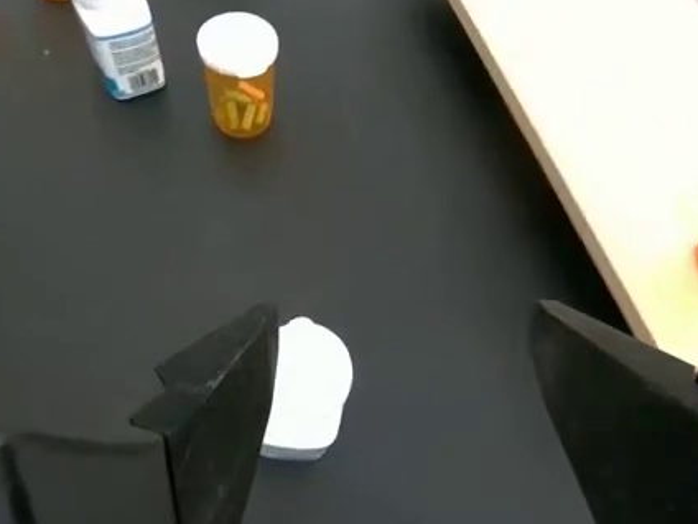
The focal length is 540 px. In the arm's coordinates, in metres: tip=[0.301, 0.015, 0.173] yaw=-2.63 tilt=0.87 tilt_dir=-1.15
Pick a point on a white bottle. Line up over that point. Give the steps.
White bottle: at (305, 389)
Spot straight below the gripper: (334, 442)
Gap right in the picture ≈ -0.018 m
Gap up in the picture ≈ 0.008 m
Picture right, in the arm's axes = (cos(yaw), sin(yaw)) = (cos(-2.63), sin(-2.63)) = (-0.872, -0.490)
Picture up, in the arm's axes = (-sin(yaw), cos(yaw)) = (0.490, -0.872)
Move = gap right × picture right + gap up × picture up = -0.018 × (-0.872, -0.490) + 0.008 × (0.490, -0.872) = (0.020, 0.002) m
Target = tip + move = (0.301, 0.015) + (0.020, 0.002) = (0.321, 0.017) m
Distance to move = √(0.020² + 0.002²) = 0.02010 m
Already lined up (within 0.02 m)? 0.02010 ≥ 0.02, so no
